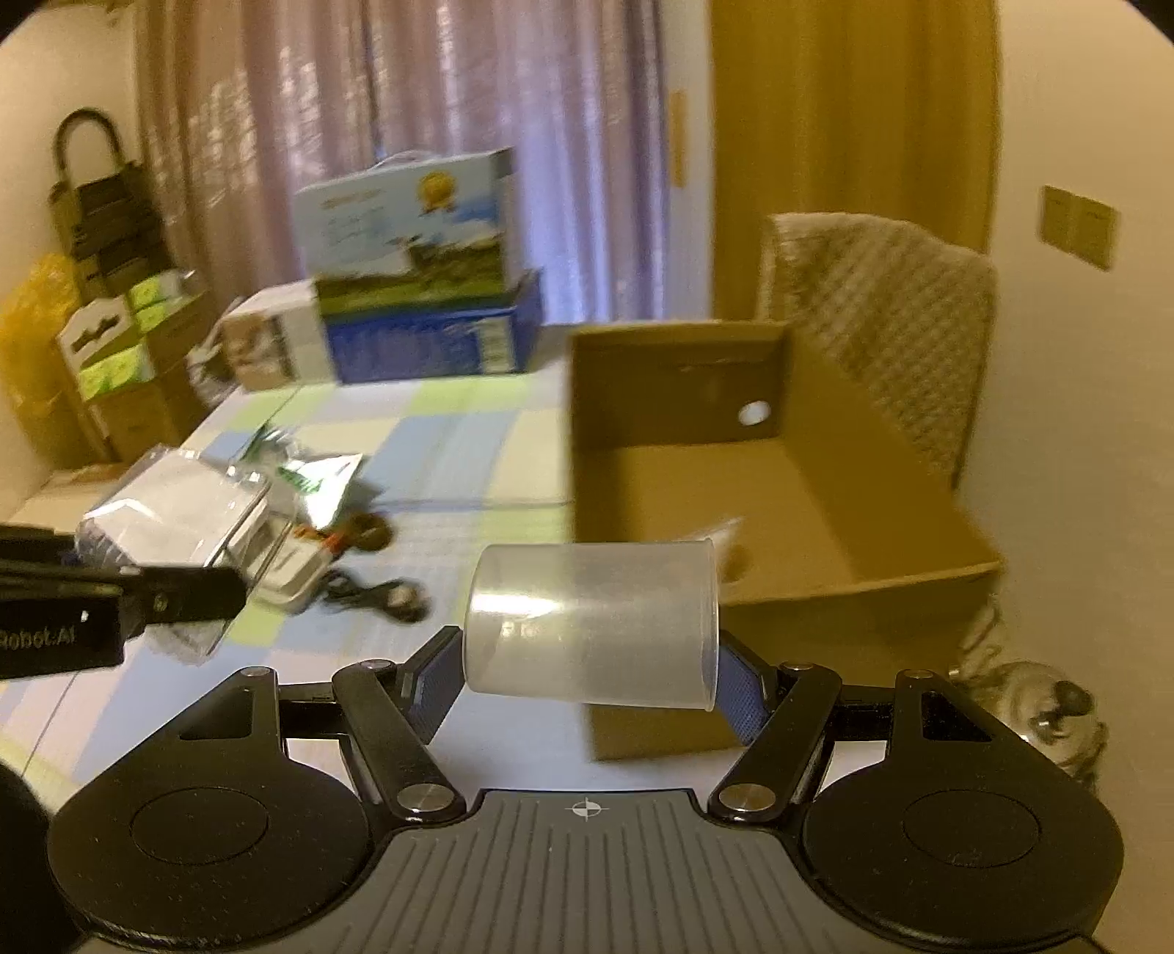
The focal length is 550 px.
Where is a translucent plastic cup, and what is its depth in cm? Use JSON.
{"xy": [594, 624], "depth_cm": 12.9}
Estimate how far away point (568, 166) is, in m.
1.357
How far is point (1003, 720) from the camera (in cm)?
41.9
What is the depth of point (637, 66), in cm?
113.5
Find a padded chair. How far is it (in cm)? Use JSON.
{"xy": [880, 315], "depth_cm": 72.9}
